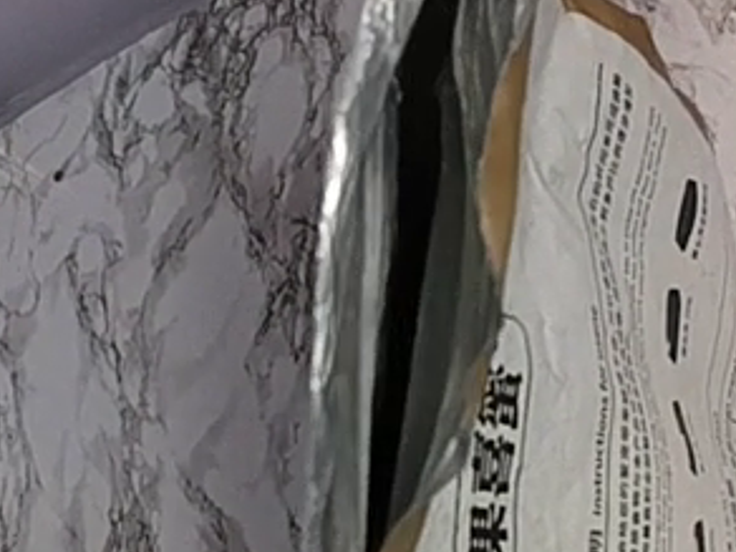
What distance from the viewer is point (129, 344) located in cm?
53.3

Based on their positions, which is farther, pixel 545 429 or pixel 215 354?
pixel 215 354

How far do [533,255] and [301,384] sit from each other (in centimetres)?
33.2

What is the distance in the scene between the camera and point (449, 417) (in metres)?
0.10

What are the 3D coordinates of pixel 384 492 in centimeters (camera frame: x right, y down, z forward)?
(0.2, 2.4, 9.1)

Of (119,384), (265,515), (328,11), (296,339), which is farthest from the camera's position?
(328,11)

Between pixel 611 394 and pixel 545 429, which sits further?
pixel 611 394

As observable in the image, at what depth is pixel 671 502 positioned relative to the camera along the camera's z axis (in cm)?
16.4

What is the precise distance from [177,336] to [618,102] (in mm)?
384

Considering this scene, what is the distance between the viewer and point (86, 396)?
1.757 ft

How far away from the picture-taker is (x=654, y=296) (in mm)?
182

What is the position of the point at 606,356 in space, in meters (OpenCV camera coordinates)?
(0.045, 0.015, 0.156)

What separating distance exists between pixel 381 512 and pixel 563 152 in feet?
0.30

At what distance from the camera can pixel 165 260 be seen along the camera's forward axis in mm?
545

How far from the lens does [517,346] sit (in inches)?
5.16

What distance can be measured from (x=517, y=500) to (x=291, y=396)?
345 mm

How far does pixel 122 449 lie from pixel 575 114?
414 mm

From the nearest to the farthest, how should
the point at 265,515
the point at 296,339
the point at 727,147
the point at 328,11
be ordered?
the point at 727,147 < the point at 265,515 < the point at 296,339 < the point at 328,11

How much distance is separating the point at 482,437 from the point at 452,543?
1.7 cm

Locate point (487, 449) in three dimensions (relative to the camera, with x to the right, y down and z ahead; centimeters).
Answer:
(1.7, 2.5, 11.9)

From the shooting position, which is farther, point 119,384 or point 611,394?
point 119,384

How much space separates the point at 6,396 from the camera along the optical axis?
1.888 ft

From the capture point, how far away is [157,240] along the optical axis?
0.55 meters
